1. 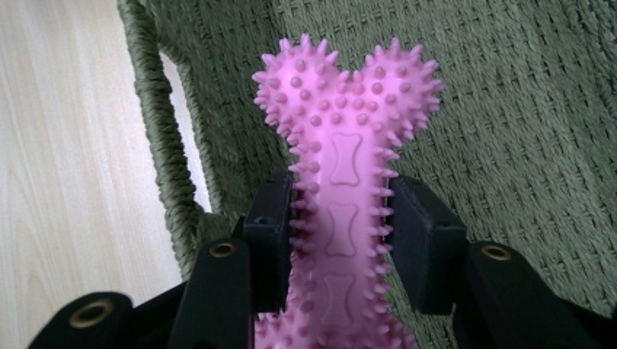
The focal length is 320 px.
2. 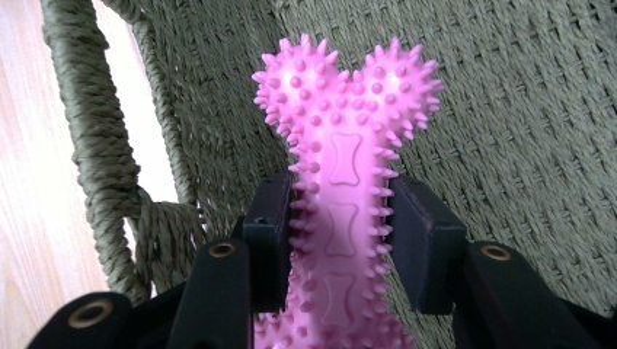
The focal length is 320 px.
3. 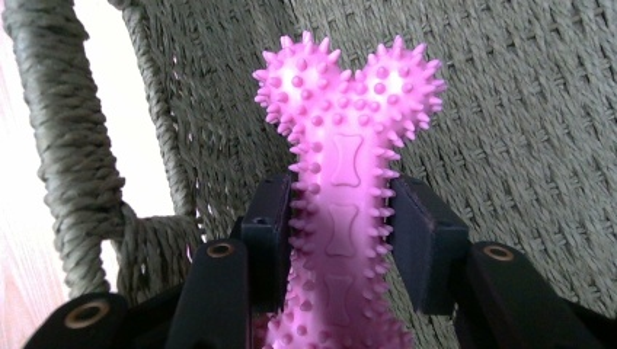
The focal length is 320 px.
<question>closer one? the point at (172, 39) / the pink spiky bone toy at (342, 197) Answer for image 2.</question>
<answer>the pink spiky bone toy at (342, 197)</answer>
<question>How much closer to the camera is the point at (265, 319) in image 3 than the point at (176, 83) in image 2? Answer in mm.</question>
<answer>67 millimetres</answer>
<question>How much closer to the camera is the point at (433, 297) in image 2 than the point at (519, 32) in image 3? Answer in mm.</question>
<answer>86 millimetres</answer>
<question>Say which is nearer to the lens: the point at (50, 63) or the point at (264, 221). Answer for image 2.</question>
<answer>the point at (264, 221)</answer>
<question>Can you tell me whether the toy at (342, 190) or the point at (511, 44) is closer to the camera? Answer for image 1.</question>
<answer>the toy at (342, 190)</answer>
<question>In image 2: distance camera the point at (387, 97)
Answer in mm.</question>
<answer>79 millimetres</answer>
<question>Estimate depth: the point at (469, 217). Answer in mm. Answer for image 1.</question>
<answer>210 millimetres</answer>
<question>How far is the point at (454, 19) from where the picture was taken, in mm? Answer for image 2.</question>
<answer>183 millimetres</answer>
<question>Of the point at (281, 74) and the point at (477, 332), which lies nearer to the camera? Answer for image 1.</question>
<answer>the point at (477, 332)</answer>
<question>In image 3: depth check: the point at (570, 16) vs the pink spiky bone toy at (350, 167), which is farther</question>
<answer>the point at (570, 16)</answer>
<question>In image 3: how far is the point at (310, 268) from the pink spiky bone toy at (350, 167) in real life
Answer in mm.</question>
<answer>27 millimetres</answer>
